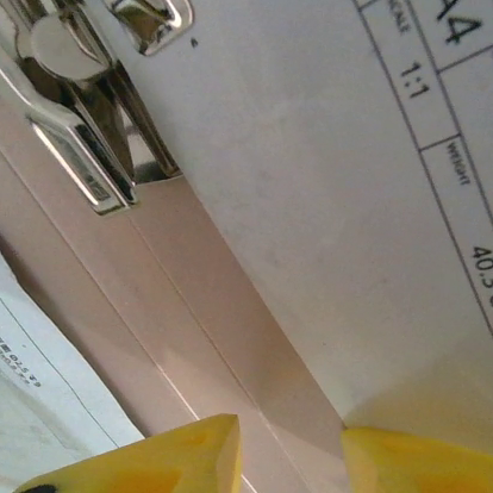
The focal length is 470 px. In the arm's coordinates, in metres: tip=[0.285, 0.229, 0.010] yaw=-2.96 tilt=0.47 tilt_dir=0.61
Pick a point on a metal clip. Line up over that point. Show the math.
Metal clip: pixel (95, 87)
Going straight down, the gripper lands at: (305, 431)
Error right in the picture: about -0.030 m
Error up in the picture: about 0.065 m
Picture right, in the arm's axes = (cos(yaw), sin(yaw)) = (cos(-2.96), sin(-2.96)) = (-0.984, -0.181)
Picture up, in the arm's axes = (-sin(yaw), cos(yaw)) = (0.181, -0.984)
Move = error right * picture right + error up * picture up = -0.030 * (-0.984, -0.181) + 0.065 * (0.181, -0.984) = (0.041, -0.059) m
Target = tip + move = (0.285, 0.229) + (0.041, -0.059) = (0.326, 0.170) m
Distance to move = sqrt(0.041^2 + (-0.059)^2) = 0.072 m
Lined up before moving (within 0.02 m)? 0.072 >= 0.02, so no
